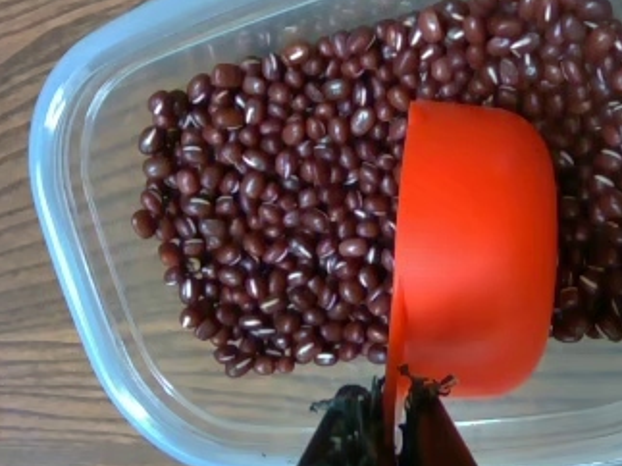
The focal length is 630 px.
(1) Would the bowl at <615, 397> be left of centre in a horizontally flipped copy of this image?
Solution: yes
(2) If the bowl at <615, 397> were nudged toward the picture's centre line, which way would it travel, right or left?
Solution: left
